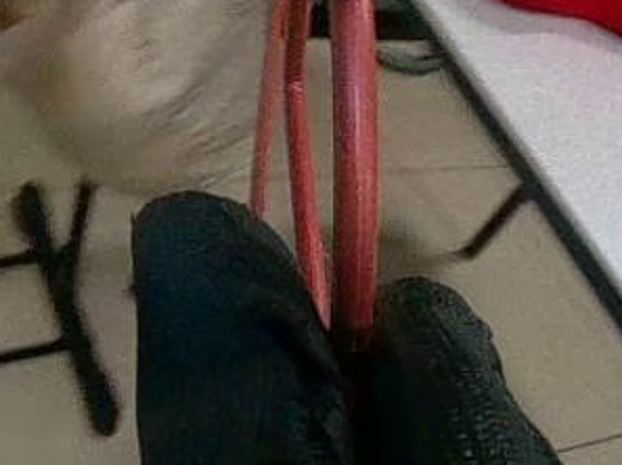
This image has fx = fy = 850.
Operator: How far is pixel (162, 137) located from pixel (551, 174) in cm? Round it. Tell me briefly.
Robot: Between pixel (162, 137) and pixel (551, 174), the distance is 35 centimetres.
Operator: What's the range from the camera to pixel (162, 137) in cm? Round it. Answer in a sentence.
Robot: From where the picture was taken, pixel (162, 137) is about 65 centimetres away.
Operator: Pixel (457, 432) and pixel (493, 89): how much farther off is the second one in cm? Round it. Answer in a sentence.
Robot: The camera's distance to pixel (493, 89) is greater than its distance to pixel (457, 432) by 36 centimetres.
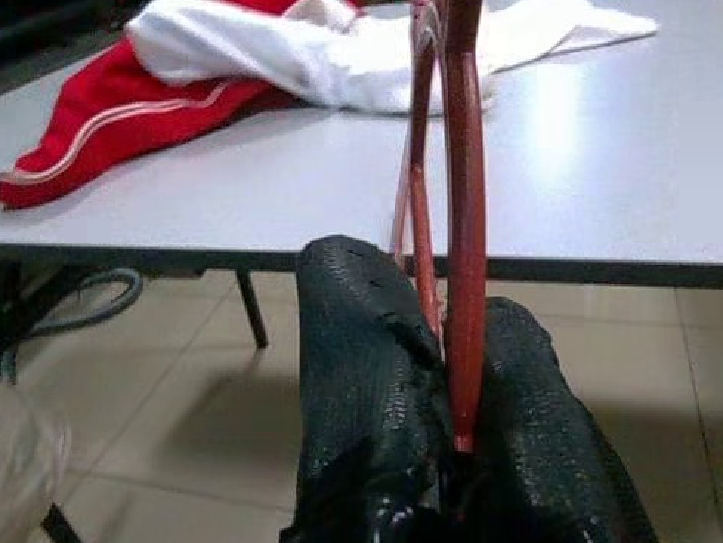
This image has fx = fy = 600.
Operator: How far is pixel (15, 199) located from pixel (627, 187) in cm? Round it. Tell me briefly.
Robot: Between pixel (15, 199) and pixel (627, 187), the distance is 41 centimetres.
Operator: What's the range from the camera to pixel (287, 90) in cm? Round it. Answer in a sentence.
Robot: From where the picture was taken, pixel (287, 90) is about 55 centimetres away.
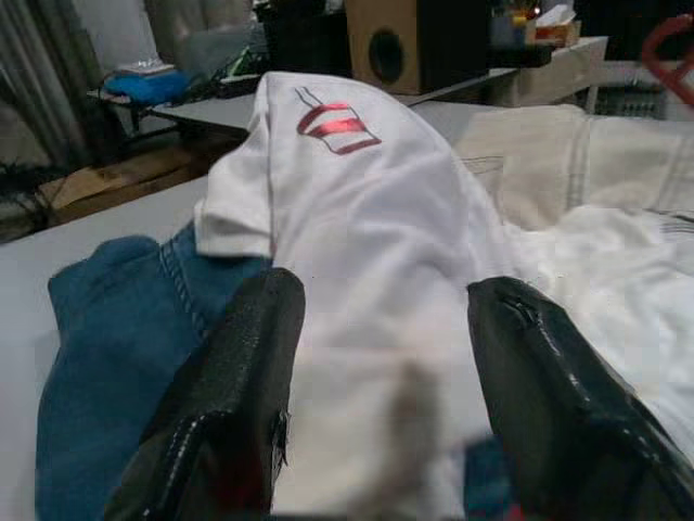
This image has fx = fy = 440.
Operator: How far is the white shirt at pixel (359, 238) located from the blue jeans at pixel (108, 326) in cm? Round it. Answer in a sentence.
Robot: Between the white shirt at pixel (359, 238) and the blue jeans at pixel (108, 326), the distance is 14 centimetres.
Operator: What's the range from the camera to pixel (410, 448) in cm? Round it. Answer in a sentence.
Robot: From where the picture was taken, pixel (410, 448) is about 13 centimetres away.
